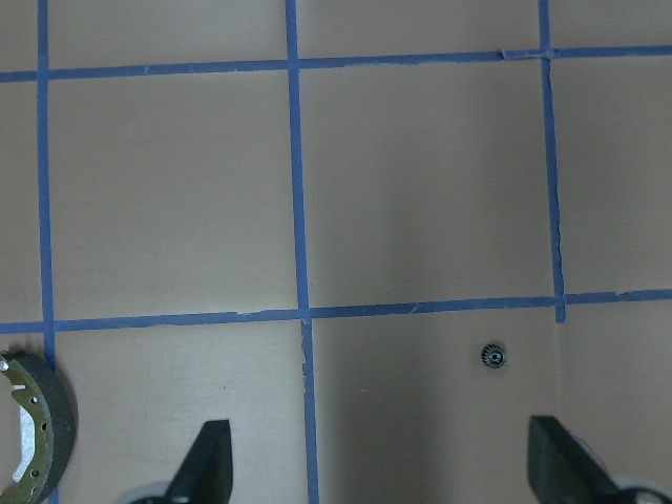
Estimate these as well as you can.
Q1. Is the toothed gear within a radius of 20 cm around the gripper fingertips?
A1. No.

